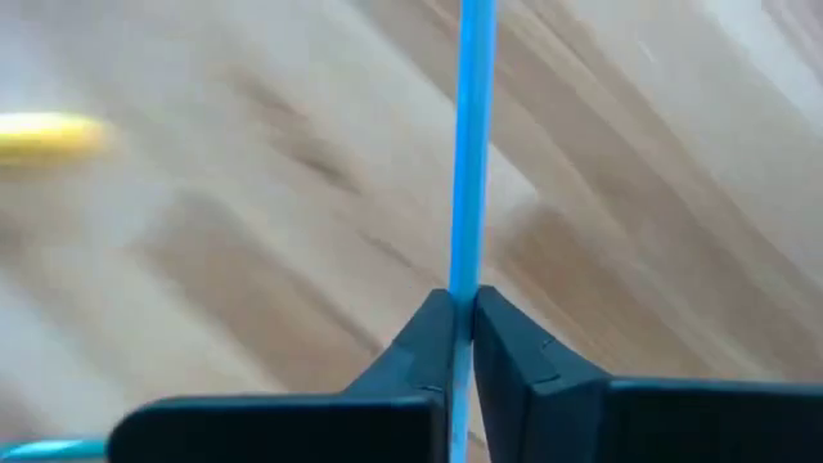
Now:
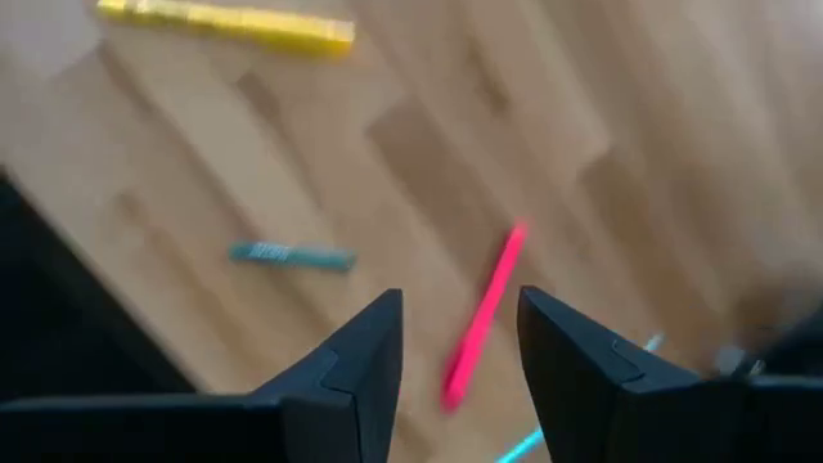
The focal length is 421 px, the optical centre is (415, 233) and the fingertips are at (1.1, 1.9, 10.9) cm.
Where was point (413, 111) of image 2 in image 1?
[204, 212]
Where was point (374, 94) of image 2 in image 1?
[136, 198]
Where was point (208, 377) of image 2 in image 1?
out of view
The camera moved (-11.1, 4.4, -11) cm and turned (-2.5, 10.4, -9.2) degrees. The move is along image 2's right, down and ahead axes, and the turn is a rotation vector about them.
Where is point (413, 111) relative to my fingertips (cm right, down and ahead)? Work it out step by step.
Match in image 1: (204, 212)
Lens distortion: small
Without the rotation = (204, 212) rotated by (2.5, -10.4, 9.2) degrees = (105, 146)
Disparity in x = 105 - 413 = -308 px
Pixels from centre = 105 - 415 = -310 px
Depth = (focal length * move right - pixels from centre * move ahead) / disparity = (421 * (-11.1) - (-310) * (-11)) / (-308) = (-4673.1 - 3410) / (-308) = -8083.1 / (-308) = 26.2 cm
Right of the camera = (x - centre x) * depth / focal length = (413 - 415) * 26.2 / 421 = -0.1 cm
Down from the camera = (y - centre y) * depth / focal length = (111 - 233) * 26.2 / 421 = -7.6 cm
From the fingertips = (right, down, depth) - fingertips = (-0.1, -7.6, 26.2) - (1.1, 1.9, 10.9) = (-1.2, -9.5, 15.3) cm
Would the fingertips close on that exact spot? no
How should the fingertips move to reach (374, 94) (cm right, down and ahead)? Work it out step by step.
Match in image 1: (136, 198)
Lens distortion: small
Without the rotation = (136, 198) rotated by (2.5, -10.4, 9.2) degrees = (20, 114)
Disparity in x = 20 - 374 = -354 px
Pixels from centre = 20 - 415 = -395 px
Depth = (focal length * move right - pixels from centre * move ahead) / disparity = (421 * (-11.1) - (-395) * (-11)) / (-354) = (-4673.1 - 4345) / (-354) = -9018.1 / (-354) = 25.5 cm
Right of the camera = (x - centre x) * depth / focal length = (374 - 415) * 25.5 / 421 = -2.5 cm
Down from the camera = (y - centre y) * depth / focal length = (94 - 233) * 25.5 / 421 = -8.4 cm
From the fingertips = (right, down, depth) - fingertips = (-2.5, -8.4, 25.5) - (1.1, 1.9, 10.9) = (-3.6, -10.3, 14.6) cm
Would the fingertips close on that exact spot? no
